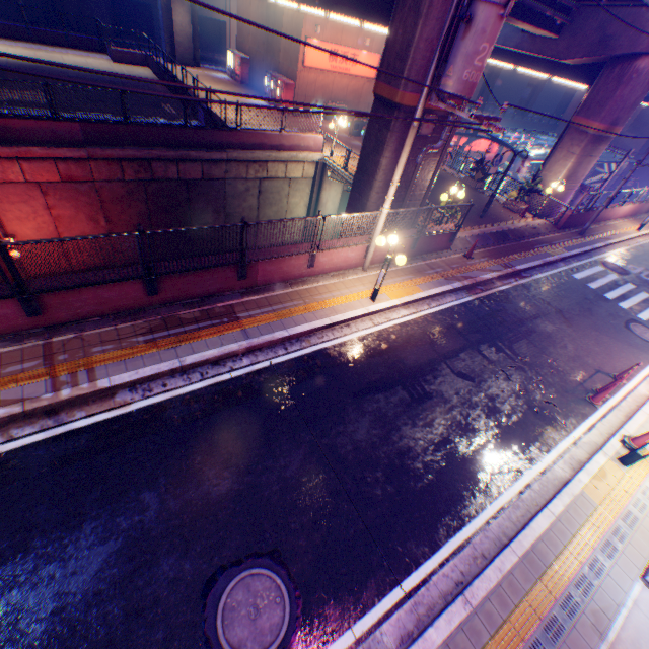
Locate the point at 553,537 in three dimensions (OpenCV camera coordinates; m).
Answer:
(4.41, 4.12, 6.26)

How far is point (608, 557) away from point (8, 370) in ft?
40.2

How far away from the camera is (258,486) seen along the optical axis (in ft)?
19.9

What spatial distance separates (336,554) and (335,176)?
19855 mm

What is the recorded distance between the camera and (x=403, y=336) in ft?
32.6

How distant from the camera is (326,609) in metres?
4.99

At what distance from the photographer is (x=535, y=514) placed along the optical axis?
6.57m

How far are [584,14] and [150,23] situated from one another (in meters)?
44.1

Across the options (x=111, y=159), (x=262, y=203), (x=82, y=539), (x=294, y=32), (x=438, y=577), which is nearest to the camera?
(x=82, y=539)

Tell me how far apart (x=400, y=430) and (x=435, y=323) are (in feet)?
14.6

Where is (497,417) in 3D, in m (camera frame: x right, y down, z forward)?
(4.47, 2.40, 8.39)

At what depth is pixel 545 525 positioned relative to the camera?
6.40m

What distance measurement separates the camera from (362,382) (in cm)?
830

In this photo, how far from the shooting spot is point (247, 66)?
95.2ft

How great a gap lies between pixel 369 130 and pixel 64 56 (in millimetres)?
28155

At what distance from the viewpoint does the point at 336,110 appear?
5.17m

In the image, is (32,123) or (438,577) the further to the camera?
(32,123)

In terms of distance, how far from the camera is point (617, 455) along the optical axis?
26.3ft

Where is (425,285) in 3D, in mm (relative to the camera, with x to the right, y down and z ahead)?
(3688, -1427, 11859)

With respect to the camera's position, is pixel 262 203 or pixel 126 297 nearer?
pixel 126 297

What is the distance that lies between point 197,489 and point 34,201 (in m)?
15.7

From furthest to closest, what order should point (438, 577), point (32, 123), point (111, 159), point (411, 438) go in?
point (111, 159), point (32, 123), point (411, 438), point (438, 577)

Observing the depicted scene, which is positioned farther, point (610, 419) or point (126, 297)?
point (610, 419)
